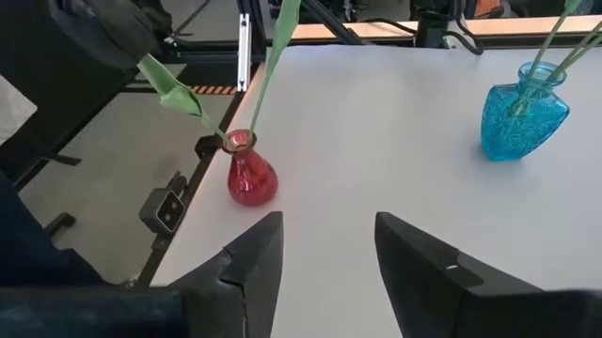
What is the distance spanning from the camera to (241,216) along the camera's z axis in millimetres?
417

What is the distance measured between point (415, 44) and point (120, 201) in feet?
5.040

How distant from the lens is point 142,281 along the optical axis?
1.221ft

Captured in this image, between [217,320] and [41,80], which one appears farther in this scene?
[41,80]

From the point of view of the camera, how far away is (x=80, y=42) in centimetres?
14.6

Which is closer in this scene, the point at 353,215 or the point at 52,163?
the point at 353,215

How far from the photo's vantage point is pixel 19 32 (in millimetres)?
1651

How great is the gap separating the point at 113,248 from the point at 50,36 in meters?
1.398

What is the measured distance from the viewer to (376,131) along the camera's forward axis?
49.2 cm

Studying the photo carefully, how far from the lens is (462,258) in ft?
0.233

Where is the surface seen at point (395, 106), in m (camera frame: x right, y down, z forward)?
(0.161, -0.113, 0.527)

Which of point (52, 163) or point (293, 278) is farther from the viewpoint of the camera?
point (52, 163)

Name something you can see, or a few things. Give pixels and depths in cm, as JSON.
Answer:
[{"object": "red vase", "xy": [251, 176], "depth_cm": 39.5}, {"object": "blue vase", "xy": [524, 111], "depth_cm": 36.2}]

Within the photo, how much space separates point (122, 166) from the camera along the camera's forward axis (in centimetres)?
171.2

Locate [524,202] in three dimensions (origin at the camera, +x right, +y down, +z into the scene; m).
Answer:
(0.282, 0.039, 0.383)

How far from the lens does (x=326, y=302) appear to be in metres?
0.331

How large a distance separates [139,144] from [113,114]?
0.461 m

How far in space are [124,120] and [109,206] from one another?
727 mm
